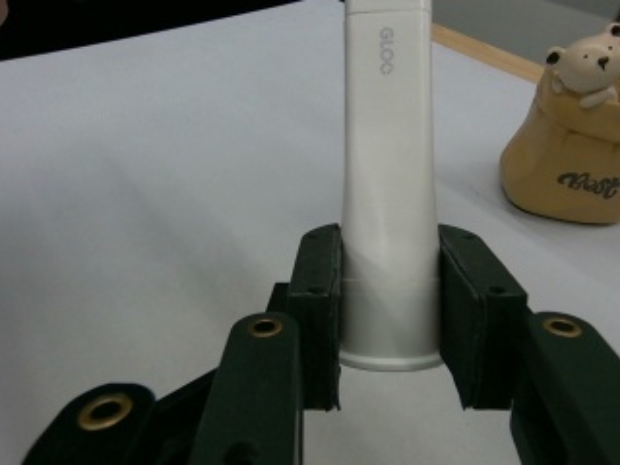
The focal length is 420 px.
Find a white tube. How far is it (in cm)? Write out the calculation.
Pixel: (388, 183)
Edges: (345, 185), (433, 185)
Size in pixels = 433 - 345 = 88 px
Real size ~ 1.7 cm
Depth = focal length * real size / size in pixels = 420 * 1.7 / 88 = 8.1 cm
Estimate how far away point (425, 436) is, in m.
0.16
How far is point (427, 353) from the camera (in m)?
0.08
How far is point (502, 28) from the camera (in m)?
1.41
